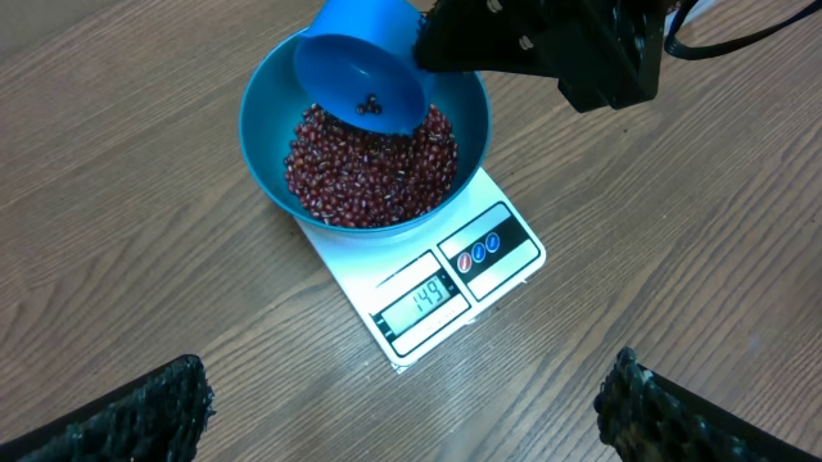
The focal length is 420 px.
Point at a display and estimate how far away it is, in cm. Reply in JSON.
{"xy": [429, 294], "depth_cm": 32.2}
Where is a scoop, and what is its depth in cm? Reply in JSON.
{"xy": [355, 63], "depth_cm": 25.1}
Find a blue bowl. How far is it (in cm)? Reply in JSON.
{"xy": [275, 98], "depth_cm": 30.5}
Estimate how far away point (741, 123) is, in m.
0.401
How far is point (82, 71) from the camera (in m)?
0.405
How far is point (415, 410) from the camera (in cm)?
31.0
